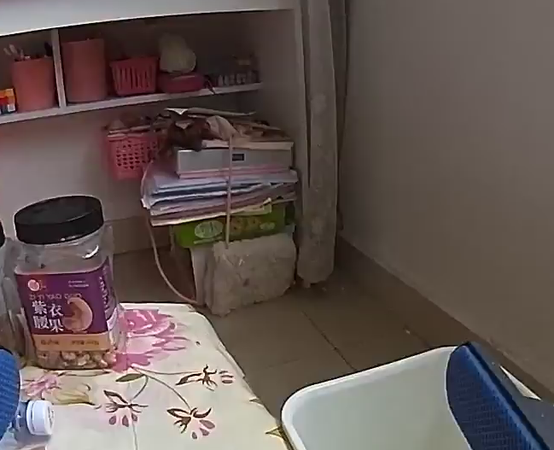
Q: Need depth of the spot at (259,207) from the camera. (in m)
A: approximately 1.086 meters
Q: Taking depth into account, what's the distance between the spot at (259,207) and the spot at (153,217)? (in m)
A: approximately 0.220 meters
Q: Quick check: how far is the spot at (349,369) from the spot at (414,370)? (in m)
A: approximately 0.446 meters
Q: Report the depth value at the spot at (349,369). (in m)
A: approximately 0.930 meters
